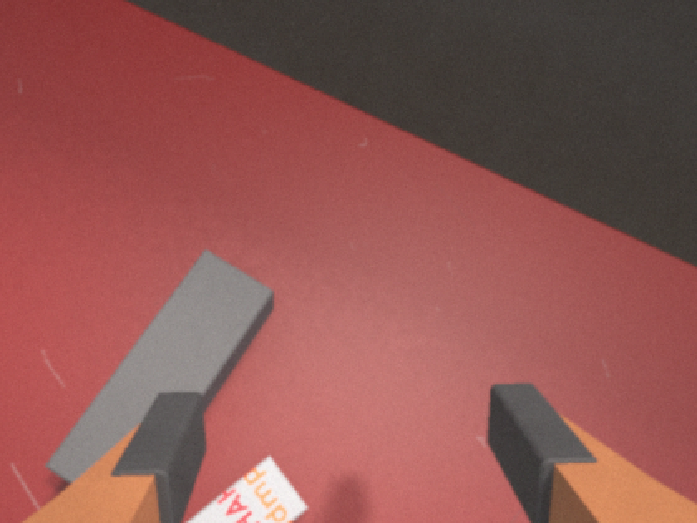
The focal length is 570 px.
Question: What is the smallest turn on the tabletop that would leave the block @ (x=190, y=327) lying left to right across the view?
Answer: ~60°.

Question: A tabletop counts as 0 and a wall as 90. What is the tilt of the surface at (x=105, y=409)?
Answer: ~0°.

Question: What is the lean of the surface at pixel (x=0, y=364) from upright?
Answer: ~90°.

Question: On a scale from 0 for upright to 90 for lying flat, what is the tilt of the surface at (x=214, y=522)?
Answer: ~90°.

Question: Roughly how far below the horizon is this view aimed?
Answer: ~69°.

